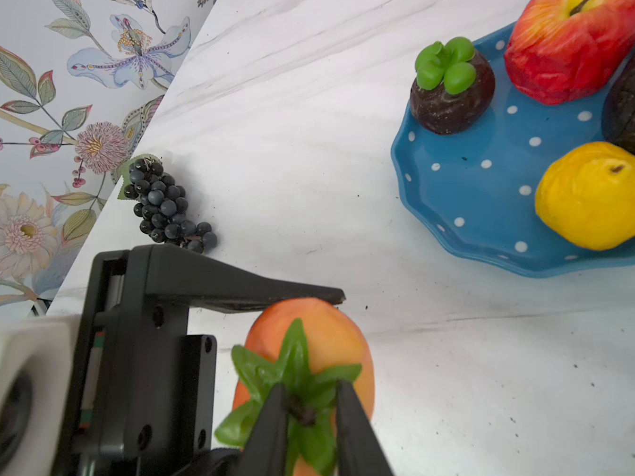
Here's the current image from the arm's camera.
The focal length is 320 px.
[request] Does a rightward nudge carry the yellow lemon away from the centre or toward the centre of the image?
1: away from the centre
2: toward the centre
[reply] 1
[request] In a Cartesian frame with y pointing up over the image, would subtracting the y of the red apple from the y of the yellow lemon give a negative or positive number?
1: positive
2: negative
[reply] 2
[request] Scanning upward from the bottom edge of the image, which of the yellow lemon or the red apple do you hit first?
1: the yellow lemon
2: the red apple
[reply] 1
